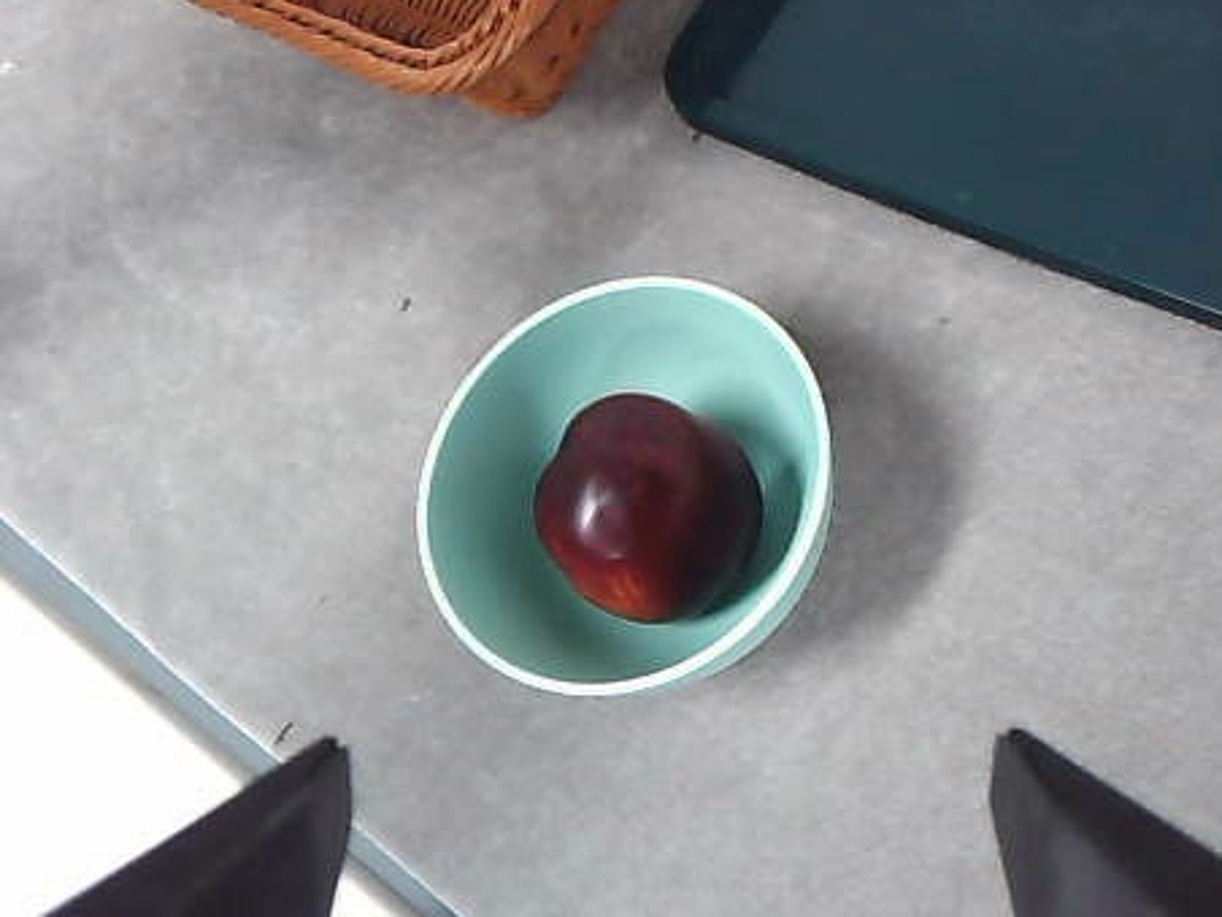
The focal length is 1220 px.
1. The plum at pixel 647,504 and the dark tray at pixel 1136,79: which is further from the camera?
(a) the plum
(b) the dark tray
(b)
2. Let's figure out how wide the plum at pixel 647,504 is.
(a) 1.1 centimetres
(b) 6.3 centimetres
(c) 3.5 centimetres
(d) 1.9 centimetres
(b)
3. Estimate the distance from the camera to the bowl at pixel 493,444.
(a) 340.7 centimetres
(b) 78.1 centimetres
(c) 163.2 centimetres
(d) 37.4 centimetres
(d)
